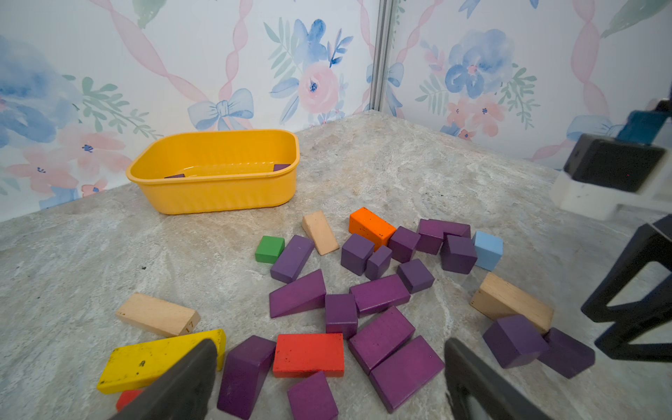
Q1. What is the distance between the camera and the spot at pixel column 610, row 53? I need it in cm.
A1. 42.4 cm

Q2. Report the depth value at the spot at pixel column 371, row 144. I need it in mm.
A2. 566 mm

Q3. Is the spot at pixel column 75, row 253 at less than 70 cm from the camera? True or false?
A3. true

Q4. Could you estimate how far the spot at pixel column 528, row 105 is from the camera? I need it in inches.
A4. 21.0 in

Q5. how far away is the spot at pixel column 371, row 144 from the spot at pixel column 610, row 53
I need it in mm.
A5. 445 mm

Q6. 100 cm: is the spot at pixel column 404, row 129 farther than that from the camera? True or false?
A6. false

